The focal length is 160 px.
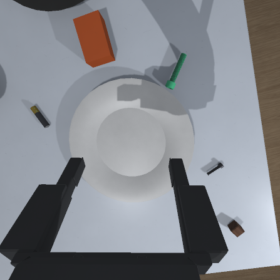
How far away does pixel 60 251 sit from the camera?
1.209 feet

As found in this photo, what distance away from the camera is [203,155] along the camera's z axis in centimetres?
28.9

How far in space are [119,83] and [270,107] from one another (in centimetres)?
120.0

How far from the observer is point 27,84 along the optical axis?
11.99 inches

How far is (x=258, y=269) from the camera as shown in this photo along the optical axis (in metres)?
1.273

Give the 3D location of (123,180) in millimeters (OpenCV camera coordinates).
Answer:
(-32, 77, 310)

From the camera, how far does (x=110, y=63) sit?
27.9 cm

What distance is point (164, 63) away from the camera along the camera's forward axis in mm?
269

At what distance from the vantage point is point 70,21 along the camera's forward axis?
0.901 ft

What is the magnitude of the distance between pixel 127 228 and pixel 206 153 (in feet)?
0.734

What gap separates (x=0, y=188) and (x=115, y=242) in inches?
10.81

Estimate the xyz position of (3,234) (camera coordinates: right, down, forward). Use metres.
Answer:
(-0.313, 0.217, 0.378)

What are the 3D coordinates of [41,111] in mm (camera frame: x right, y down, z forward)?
(-190, -55, 312)

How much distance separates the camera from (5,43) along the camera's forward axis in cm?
29.5

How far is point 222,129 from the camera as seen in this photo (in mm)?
277
